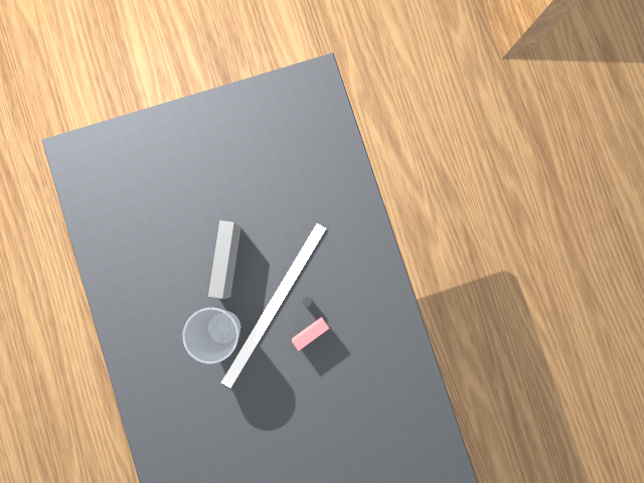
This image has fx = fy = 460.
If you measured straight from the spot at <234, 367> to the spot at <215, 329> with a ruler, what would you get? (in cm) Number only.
6.7

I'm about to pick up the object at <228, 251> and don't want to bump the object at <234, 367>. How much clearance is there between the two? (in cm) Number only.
5.8

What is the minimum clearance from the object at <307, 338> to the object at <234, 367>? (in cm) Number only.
4.3

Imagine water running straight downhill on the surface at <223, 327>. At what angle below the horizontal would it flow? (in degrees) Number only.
0

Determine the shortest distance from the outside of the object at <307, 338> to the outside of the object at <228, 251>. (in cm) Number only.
11.8

